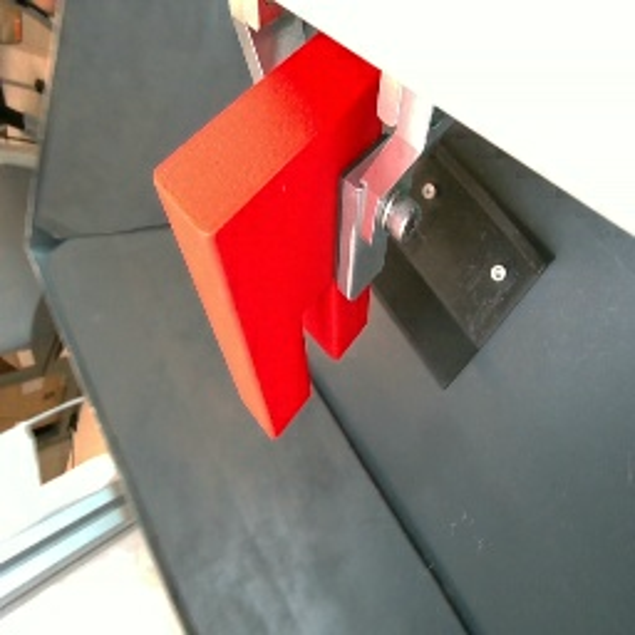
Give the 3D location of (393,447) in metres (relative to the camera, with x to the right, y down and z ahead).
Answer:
(0.082, 0.097, 0.384)

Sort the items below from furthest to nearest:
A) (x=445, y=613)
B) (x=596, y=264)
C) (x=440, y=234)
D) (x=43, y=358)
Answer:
(x=43, y=358) > (x=445, y=613) > (x=440, y=234) > (x=596, y=264)

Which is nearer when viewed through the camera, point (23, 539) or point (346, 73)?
point (346, 73)

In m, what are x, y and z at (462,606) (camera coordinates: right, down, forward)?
(0.143, 0.203, 0.359)

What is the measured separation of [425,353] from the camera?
0.317 metres

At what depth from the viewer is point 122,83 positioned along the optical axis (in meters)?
0.411

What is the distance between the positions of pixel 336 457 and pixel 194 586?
0.165 meters

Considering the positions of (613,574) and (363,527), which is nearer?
(613,574)

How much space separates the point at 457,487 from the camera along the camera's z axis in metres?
0.350

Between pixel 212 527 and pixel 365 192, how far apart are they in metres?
0.353

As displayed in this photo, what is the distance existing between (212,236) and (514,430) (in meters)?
0.310

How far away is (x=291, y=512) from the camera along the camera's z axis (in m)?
0.385

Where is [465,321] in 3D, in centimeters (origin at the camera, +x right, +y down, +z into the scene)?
(13.0, 0.2, 32.3)

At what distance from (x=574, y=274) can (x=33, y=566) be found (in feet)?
1.679

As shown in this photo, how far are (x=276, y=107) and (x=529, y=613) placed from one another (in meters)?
0.376

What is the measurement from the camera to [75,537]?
400 mm

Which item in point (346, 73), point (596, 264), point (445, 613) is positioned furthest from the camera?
point (445, 613)

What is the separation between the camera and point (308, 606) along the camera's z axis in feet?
1.181

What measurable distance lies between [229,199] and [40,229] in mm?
523

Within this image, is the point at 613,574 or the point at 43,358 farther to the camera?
the point at 43,358

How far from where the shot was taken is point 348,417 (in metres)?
0.412

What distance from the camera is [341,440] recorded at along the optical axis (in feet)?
1.322

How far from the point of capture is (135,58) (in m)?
0.400
